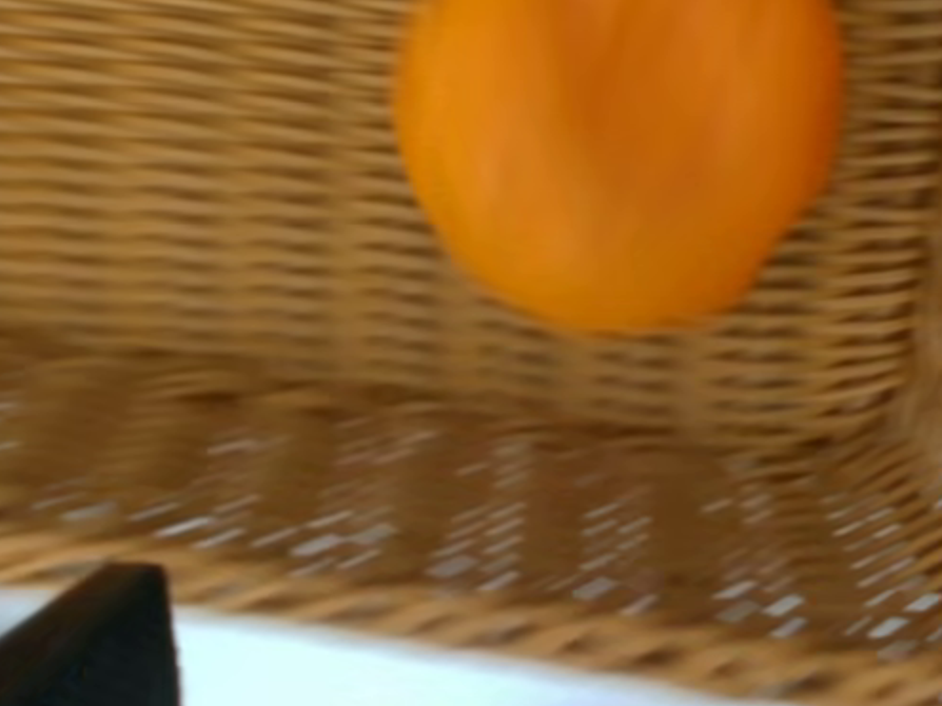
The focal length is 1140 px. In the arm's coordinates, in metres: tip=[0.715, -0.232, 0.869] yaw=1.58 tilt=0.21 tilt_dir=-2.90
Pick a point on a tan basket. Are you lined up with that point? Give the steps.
Tan basket: at (236, 381)
Going straight down, the gripper lands at: (619, 359)
Gap right in the image ≈ -0.082 m
Gap up in the image ≈ -0.004 m
Image right, in the arm's axes = (cos(yaw), sin(yaw)) = (cos(1.58), sin(1.58)) = (-0.009, 1.000)
Image up, in the arm's axes = (-sin(yaw), cos(yaw)) = (-1.000, -0.009)
Move = gap right × image right + gap up × image up = -0.082 × (-0.009, 1.000) + (-0.004) × (-1.000, -0.009) = (0.005, -0.082) m
Target = tip + move = (0.715, -0.232) + (0.005, -0.082) = (0.720, -0.314) m
Length of the move = √(0.005² + (-0.082)²) = 0.082 m
Lined up (within 0.02 m)? 0.082 ≥ 0.02, so no
